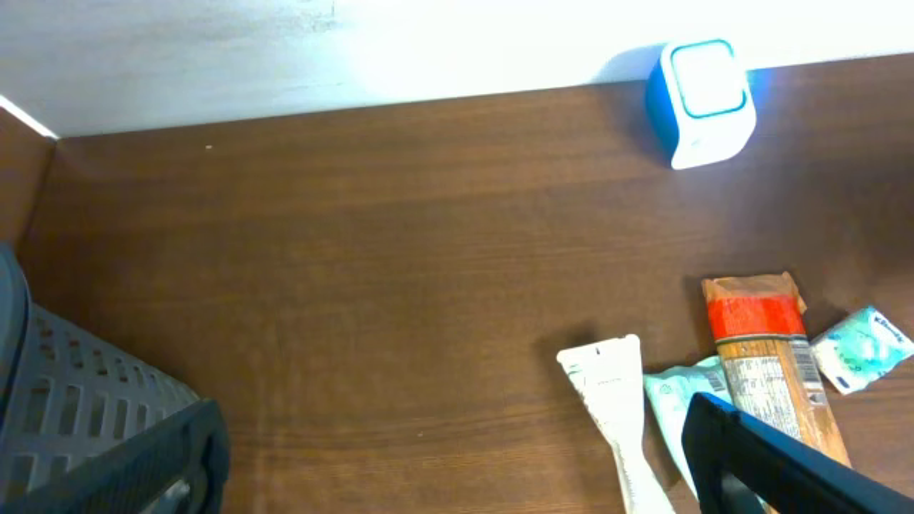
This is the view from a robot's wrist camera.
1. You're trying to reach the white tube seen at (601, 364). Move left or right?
right
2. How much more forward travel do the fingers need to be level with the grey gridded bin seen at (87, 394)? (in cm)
14.2 cm
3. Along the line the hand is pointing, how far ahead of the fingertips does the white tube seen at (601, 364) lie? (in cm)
27.7 cm
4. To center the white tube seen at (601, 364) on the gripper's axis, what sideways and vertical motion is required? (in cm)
right 13.5 cm / down 21.0 cm
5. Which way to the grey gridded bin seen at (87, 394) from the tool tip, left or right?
left
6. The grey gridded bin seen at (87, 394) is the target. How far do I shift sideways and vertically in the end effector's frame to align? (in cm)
left 22.5 cm / down 12.5 cm
